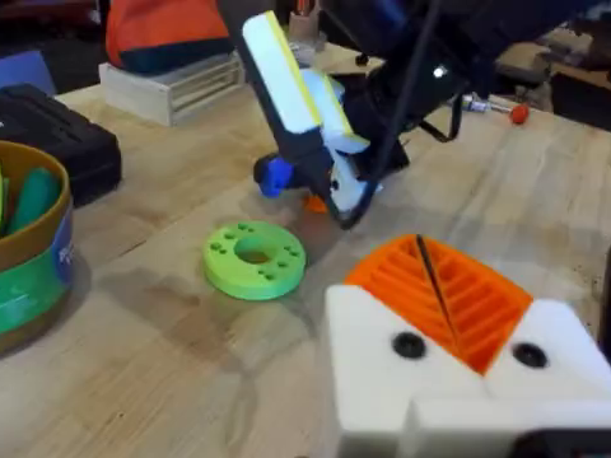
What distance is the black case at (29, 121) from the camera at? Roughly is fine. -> About 45 cm
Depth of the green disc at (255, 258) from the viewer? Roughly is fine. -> About 42 cm
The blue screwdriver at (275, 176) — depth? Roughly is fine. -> About 46 cm
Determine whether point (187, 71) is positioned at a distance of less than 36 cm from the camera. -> No
